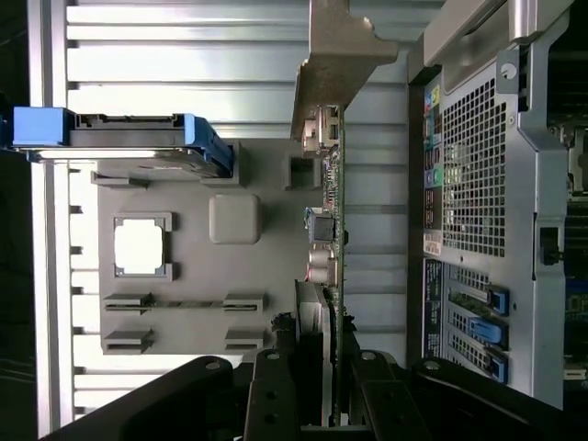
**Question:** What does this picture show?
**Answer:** It shows a view from above of a black gripper grasping an expansion card over a grey parts tray, with a computer chassis on the right.

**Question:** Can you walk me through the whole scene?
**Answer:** A black gripper reaches in from the bottom, holding a circuit card with a metal bracket on its end. Below it is a grey board with shaped holders, carrying a drive in a blue caddy and a square chip with a silvery top, all on a ridged metal surface. On the right stands a computer case with a perforated metal panel, coloured ports and blue latches.

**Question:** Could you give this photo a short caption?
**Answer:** A robot gripper holds a circuit card above a grey fixture with computer parts, next to an open computer case.

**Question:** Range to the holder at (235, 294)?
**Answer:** 13.5 inches

